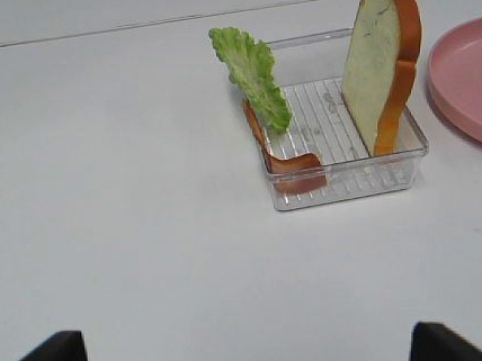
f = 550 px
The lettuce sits 53.1 centimeters from the camera.
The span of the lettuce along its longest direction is 11.2 centimeters.
